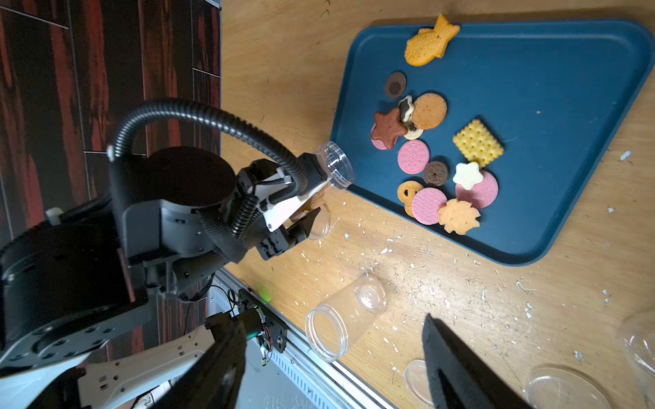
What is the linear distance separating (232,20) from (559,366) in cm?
81.6

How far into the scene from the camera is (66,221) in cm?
15.5

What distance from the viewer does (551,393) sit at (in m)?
0.243

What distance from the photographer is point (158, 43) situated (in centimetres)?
57.0

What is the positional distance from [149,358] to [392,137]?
50.0 cm

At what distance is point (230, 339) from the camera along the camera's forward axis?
88 mm

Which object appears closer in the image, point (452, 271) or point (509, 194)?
point (509, 194)

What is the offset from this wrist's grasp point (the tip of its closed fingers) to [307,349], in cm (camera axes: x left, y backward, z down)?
(5.2, -39.5, 24.2)

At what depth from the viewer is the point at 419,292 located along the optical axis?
1.070ft

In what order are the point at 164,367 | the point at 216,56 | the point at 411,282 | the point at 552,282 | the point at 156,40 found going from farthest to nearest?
the point at 216,56, the point at 156,40, the point at 164,367, the point at 411,282, the point at 552,282

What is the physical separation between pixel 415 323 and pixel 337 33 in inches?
17.21

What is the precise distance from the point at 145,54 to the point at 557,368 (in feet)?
2.978

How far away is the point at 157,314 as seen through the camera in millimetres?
696

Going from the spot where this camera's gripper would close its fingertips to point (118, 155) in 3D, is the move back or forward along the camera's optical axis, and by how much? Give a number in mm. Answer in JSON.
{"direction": "forward", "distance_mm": 41}

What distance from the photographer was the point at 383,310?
35.6cm

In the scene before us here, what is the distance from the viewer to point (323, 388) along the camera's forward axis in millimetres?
466

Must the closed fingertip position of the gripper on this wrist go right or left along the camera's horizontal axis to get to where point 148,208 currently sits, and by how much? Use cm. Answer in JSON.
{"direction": "left", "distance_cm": 11.1}

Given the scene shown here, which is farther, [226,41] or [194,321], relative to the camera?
[194,321]

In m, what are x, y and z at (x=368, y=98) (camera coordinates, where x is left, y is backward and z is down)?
(-0.055, -0.344, -0.146)

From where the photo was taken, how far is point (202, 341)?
44.7 cm

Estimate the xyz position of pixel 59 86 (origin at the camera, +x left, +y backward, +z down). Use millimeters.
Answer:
(558, -468, -222)

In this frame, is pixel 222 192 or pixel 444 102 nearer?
pixel 222 192

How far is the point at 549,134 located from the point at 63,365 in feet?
1.416

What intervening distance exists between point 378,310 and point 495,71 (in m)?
0.318

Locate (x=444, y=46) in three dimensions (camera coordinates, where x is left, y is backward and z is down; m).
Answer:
(-0.129, -0.263, -0.167)

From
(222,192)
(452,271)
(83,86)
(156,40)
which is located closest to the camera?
(222,192)

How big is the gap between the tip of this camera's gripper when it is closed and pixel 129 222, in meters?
0.133
